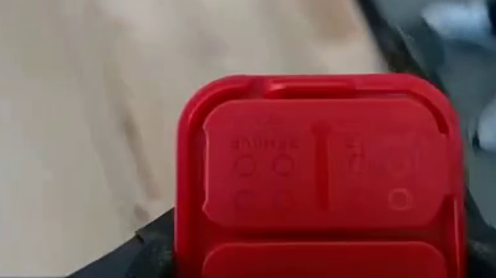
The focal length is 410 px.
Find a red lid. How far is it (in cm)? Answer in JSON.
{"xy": [321, 201], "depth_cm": 6.8}
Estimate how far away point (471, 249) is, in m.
0.067
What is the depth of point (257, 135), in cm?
6.9
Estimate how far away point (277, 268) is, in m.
0.067
